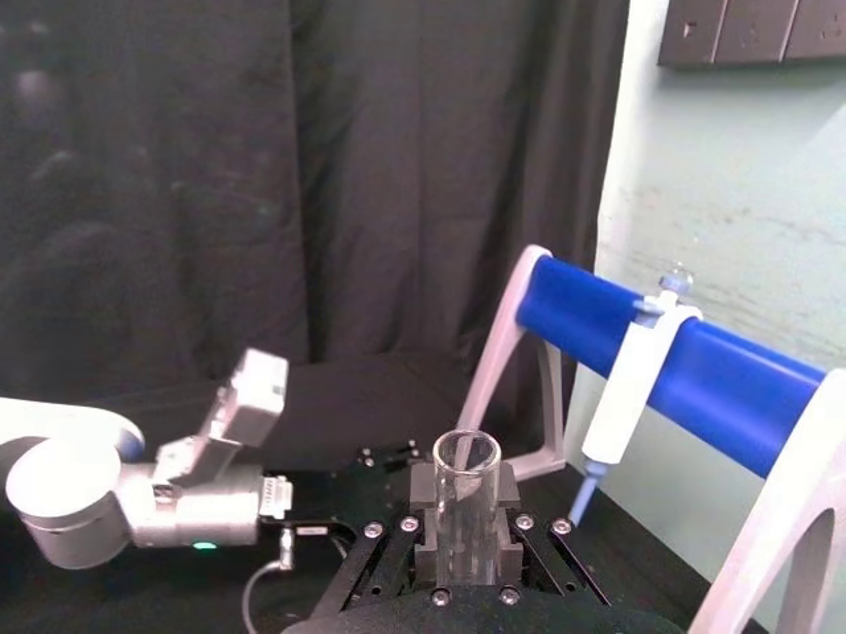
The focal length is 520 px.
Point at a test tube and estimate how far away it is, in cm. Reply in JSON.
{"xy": [468, 456], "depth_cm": 14.5}
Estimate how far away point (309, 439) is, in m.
0.649
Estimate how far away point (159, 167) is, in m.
0.625
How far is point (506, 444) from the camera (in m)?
0.662
